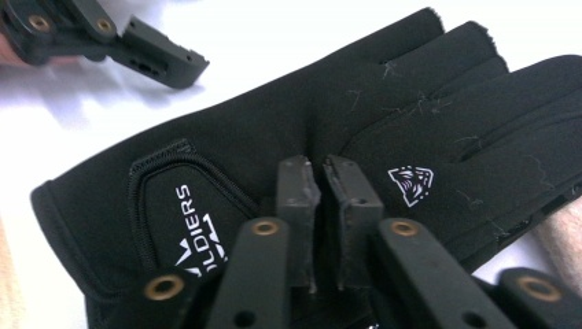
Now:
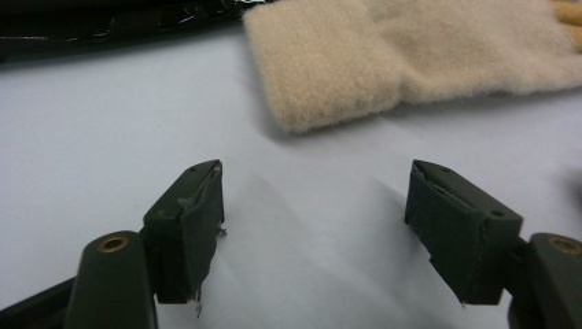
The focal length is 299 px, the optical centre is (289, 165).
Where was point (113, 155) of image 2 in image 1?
out of view
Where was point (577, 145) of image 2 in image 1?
out of view
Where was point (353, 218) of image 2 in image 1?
out of view
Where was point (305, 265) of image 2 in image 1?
out of view
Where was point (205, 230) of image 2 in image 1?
on the gripper
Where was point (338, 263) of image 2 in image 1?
out of view
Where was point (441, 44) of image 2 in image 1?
out of view
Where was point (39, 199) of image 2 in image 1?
out of view
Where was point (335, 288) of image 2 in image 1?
out of view
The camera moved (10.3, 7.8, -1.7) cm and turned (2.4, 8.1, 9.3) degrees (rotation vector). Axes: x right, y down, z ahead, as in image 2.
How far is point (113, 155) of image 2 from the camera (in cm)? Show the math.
Same point in image 1: out of view, so can't triangulate
Depth: about 11.9 cm
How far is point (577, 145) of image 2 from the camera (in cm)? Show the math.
Same point in image 1: out of view, so can't triangulate
Depth: about 11.9 cm
